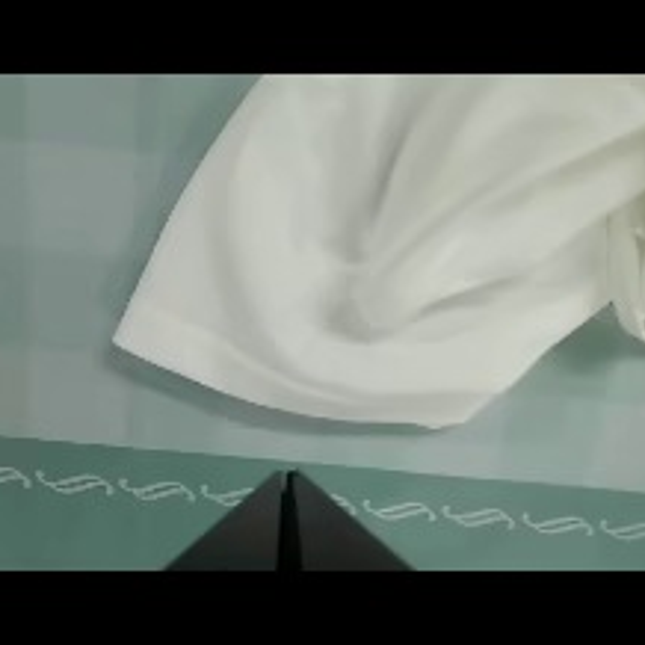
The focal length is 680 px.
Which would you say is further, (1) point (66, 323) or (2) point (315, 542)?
(1) point (66, 323)

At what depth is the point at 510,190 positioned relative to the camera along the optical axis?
26.7cm

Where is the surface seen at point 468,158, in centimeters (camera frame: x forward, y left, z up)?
(26.6, -5.5, 6.2)

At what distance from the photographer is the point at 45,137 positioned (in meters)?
0.26

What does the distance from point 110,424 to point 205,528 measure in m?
0.07

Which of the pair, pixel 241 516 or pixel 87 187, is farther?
pixel 87 187

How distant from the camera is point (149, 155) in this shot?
0.869ft

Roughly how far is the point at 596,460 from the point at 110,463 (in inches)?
8.57

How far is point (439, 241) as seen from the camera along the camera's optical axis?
0.27 m

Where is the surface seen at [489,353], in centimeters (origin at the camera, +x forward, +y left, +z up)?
(28.9, -7.0, -1.3)

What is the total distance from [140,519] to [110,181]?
0.15 metres

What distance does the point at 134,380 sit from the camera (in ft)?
0.94

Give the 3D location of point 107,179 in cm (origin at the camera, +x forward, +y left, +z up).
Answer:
(26.6, 8.4, 5.7)

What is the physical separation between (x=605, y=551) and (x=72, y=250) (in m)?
0.27

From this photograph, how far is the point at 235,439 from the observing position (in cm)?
29.8

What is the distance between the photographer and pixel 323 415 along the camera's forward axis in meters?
0.29

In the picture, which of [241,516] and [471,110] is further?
[471,110]

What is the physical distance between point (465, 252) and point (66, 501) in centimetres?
20.6

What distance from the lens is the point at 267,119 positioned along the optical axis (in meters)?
0.26

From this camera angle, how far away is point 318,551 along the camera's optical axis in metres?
0.14
